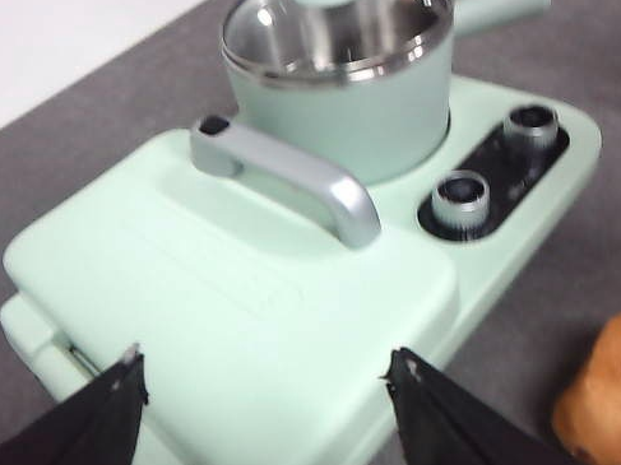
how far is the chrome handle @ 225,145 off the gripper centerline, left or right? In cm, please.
2.6 to the left
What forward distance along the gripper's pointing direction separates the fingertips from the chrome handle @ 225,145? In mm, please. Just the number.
239
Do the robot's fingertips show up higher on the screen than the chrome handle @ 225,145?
no
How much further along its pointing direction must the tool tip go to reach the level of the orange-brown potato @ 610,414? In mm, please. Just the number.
116
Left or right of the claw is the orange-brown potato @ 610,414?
right
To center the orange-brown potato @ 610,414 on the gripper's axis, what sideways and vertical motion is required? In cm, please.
15.6 to the right and 10.2 down
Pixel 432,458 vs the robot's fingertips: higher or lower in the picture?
lower
